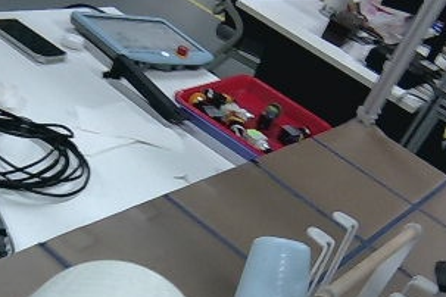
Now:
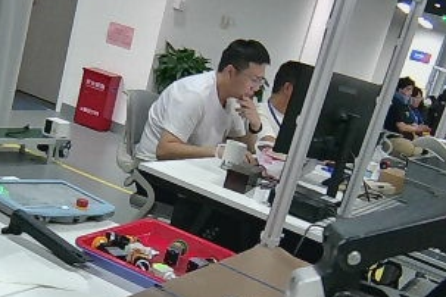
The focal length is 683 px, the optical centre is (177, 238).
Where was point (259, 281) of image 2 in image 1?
[351, 164]
